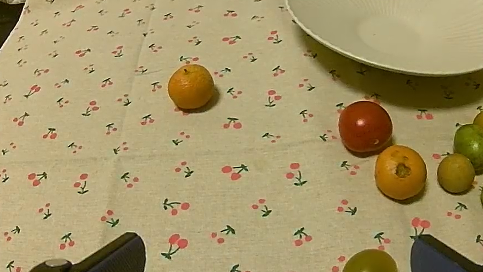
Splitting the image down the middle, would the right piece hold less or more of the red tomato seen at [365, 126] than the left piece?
more
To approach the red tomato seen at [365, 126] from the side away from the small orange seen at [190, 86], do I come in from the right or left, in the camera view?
right
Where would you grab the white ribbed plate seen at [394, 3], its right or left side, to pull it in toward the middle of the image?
left
